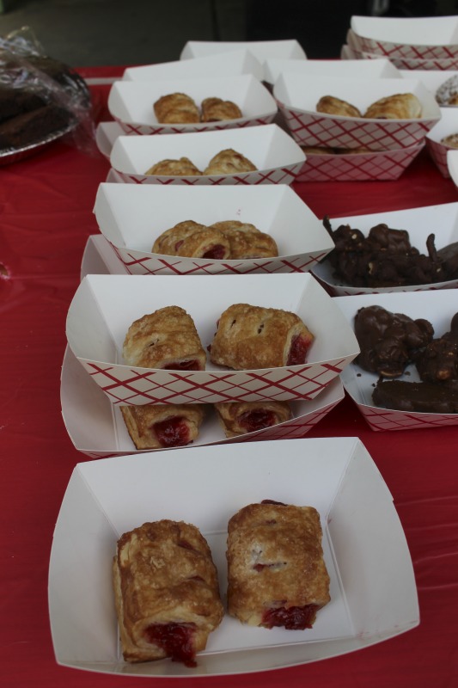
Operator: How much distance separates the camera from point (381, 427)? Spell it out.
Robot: Five hundred ninety millimetres.
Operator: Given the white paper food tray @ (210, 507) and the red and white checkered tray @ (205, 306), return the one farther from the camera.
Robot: The red and white checkered tray.
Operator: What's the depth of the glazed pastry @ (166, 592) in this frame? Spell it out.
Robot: Four hundred sixty-eight millimetres.
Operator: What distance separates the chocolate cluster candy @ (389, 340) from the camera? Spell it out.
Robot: Six hundred twenty millimetres.
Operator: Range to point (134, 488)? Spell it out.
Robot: Five hundred seventeen millimetres.
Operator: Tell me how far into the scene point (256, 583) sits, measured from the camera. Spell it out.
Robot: Four hundred eighty-two millimetres.
